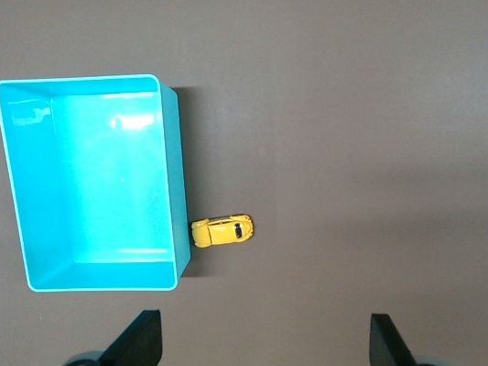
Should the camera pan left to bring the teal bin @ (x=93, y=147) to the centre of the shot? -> yes
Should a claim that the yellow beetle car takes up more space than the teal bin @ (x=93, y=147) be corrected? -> yes
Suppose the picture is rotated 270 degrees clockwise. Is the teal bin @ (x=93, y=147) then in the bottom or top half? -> bottom
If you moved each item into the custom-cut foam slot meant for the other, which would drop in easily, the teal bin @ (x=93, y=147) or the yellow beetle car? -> the yellow beetle car
